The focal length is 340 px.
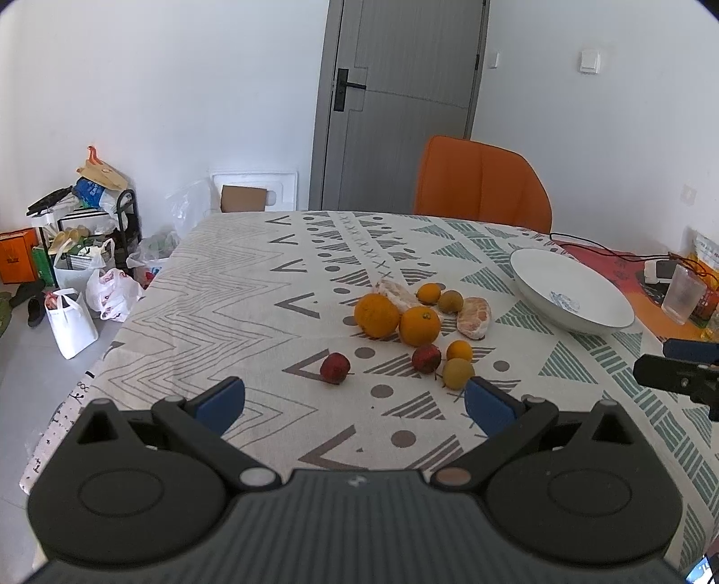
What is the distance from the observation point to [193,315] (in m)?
0.304

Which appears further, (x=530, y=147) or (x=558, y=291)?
(x=530, y=147)

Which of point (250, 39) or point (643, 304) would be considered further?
point (250, 39)

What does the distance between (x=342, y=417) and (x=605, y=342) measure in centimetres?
35.6

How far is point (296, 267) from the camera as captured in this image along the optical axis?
1.329 ft

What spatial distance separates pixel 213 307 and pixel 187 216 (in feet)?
4.533

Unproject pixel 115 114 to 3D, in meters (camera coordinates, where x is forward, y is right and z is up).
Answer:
(1.212, -1.272, 0.980)

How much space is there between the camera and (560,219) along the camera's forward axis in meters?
1.126

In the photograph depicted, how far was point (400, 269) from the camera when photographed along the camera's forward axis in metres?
0.425

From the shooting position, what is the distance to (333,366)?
0.826ft

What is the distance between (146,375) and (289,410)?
0.126 metres

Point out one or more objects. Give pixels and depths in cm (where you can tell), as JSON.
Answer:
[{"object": "orange chair", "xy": [481, 191], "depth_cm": 91.1}, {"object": "table", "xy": [252, 288], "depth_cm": 35.5}, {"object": "clear cup", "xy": [683, 299]}, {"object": "white bowl", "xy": [598, 321]}]

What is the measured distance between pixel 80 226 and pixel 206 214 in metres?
0.799

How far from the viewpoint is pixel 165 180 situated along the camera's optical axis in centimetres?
149.9

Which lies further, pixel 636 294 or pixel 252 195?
pixel 252 195

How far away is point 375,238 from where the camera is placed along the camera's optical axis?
0.506 meters

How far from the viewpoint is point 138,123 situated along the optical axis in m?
1.286

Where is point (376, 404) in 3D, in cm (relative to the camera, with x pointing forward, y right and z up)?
(24.7, 1.5, -8.0)
